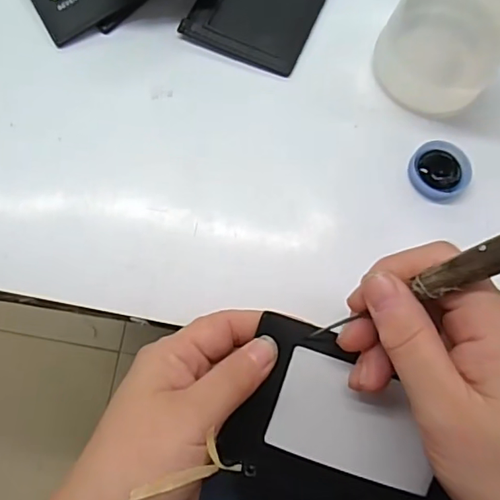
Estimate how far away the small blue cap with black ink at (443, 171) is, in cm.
27.7
